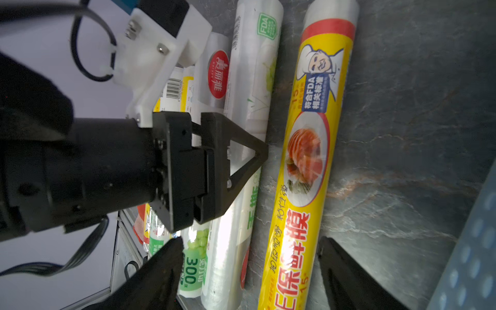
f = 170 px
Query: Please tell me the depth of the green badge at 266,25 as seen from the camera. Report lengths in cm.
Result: About 16.2 centimetres.
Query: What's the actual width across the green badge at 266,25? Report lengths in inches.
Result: Roughly 0.8 inches.
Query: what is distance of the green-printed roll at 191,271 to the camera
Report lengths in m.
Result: Roughly 0.213 metres from the viewpoint.
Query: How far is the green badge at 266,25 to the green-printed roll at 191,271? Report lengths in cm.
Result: 26.6 centimetres or so.
